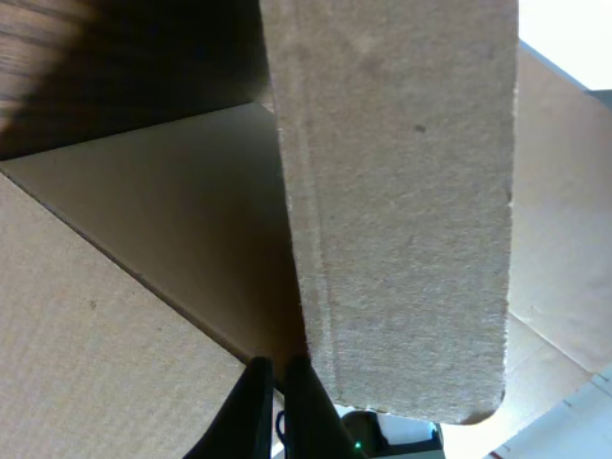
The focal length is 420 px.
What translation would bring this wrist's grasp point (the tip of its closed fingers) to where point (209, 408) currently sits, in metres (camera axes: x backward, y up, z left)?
(-0.006, -0.011, 0.016)

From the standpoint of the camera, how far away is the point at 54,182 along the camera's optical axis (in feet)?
0.34

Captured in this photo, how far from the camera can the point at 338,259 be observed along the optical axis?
85 mm

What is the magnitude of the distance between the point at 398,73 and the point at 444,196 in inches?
0.90

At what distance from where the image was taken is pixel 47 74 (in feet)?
0.32

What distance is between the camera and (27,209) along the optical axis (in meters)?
0.10

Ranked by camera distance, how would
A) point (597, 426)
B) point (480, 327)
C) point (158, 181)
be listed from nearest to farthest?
point (480, 327) → point (158, 181) → point (597, 426)

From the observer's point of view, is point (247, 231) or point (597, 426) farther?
point (597, 426)

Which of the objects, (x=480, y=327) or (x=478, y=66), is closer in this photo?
(x=478, y=66)

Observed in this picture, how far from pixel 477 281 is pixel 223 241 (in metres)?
0.07

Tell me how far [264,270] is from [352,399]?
44mm

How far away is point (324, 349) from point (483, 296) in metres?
0.04

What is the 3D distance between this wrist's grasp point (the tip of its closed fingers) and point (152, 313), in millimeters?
33

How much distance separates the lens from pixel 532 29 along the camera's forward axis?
72.9 cm

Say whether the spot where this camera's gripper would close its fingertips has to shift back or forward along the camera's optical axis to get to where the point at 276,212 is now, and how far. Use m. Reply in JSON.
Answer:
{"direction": "forward", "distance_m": 0.067}

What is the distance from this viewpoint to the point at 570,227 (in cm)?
84.8

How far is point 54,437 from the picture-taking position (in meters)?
0.12

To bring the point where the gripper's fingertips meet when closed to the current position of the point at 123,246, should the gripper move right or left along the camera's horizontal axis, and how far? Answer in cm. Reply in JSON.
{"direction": "left", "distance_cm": 3.8}

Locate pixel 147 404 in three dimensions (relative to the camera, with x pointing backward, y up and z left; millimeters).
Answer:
(-106, -46, 42)

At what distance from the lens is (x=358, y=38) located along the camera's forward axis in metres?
0.07

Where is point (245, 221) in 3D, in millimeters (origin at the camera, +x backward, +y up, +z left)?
(-144, 3, 21)

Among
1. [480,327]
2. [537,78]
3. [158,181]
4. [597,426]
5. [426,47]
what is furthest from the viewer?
[597,426]

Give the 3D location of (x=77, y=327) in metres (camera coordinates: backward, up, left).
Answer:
(-0.105, -0.026, 0.061)

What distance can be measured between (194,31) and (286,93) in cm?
9.6

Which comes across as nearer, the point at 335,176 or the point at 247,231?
the point at 335,176

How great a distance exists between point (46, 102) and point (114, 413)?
8.6 cm

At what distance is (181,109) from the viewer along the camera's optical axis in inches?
7.07
